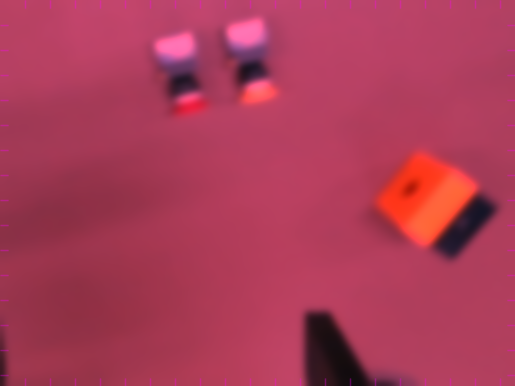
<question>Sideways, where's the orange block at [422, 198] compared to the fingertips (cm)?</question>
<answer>Roughly 24.1 centimetres to the right for the orange block at [422, 198].</answer>
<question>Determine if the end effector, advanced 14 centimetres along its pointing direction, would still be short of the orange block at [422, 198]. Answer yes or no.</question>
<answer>Yes.</answer>
